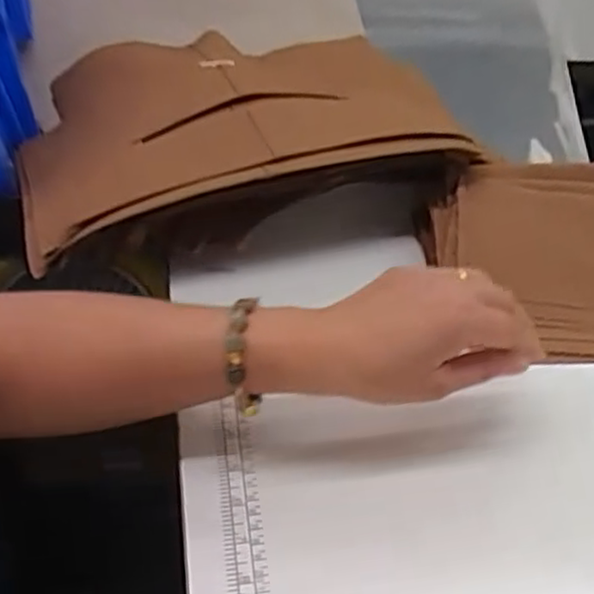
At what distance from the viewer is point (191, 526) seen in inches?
14.82

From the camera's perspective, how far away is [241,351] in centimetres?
37.5

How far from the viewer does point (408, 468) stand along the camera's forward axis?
41.5 cm

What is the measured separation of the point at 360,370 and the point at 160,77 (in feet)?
1.257

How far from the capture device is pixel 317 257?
572mm

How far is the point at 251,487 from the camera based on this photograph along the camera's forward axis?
39.8cm

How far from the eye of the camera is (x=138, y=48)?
0.661 metres

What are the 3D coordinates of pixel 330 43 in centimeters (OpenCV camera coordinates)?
(4.4, -26.8, 83.4)

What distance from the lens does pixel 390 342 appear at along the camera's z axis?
37.3 centimetres

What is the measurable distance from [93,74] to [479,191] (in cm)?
34.5

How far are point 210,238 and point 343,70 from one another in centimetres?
33.4

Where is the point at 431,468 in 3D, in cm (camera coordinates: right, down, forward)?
(8.7, 11.2, 41.5)

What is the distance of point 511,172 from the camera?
57.5 cm

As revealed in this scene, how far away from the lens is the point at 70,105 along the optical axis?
2.098ft

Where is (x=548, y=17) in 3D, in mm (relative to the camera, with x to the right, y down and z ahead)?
(309, -324, 884)
